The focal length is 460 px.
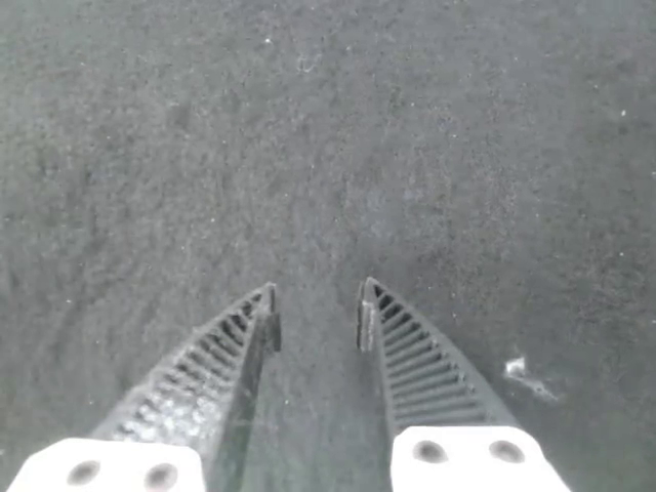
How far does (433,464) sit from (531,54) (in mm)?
139

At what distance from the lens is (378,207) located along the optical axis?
0.510 ft

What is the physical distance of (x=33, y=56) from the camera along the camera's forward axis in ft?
0.626

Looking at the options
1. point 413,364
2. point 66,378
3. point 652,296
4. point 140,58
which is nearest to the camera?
point 413,364

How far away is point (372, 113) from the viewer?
16.2cm

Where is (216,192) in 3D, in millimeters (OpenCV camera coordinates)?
(-38, -17, 166)

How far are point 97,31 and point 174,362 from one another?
6.04 inches

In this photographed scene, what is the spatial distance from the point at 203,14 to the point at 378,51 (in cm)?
7.1

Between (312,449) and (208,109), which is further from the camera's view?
(208,109)

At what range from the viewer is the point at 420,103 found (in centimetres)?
16.0

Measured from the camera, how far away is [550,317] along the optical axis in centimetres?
14.1

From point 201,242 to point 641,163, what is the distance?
14.5 centimetres

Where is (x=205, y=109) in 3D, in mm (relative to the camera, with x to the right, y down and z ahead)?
(-43, -49, 173)

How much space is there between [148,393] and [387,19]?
0.146 meters

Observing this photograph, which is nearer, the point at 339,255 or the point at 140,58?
the point at 339,255

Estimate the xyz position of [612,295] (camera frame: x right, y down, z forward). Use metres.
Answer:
(0.087, 0.017, 0.139)

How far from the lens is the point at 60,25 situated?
0.629ft

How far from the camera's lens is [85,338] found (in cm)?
16.3

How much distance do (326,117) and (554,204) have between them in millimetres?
80

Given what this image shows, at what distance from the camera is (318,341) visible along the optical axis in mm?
150

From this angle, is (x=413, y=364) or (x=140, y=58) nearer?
(x=413, y=364)

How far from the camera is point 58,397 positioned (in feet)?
0.527

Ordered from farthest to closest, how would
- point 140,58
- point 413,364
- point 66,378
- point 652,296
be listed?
point 140,58 → point 66,378 → point 652,296 → point 413,364
